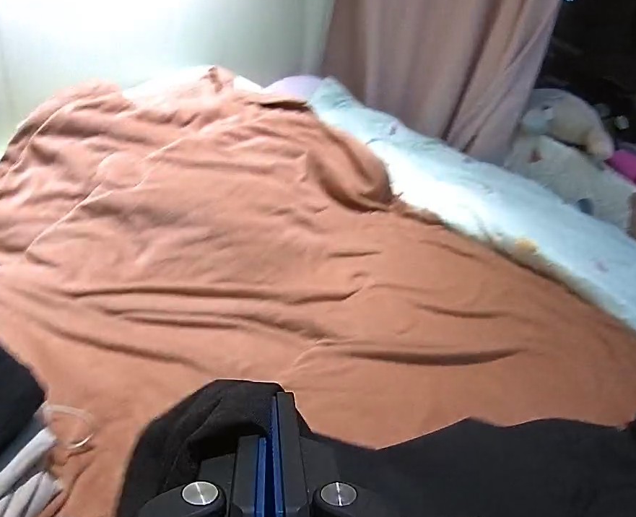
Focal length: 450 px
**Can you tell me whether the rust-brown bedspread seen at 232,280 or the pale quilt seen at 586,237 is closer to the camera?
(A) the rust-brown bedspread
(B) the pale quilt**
A

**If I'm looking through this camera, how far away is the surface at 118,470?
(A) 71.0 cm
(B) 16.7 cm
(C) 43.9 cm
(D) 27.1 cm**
D

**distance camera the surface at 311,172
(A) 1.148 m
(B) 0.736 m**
B

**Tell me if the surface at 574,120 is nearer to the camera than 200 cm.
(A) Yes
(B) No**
A

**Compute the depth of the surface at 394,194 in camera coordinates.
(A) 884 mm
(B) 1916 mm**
A

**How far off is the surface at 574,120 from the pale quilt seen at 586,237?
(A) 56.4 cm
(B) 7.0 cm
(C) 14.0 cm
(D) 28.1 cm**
A

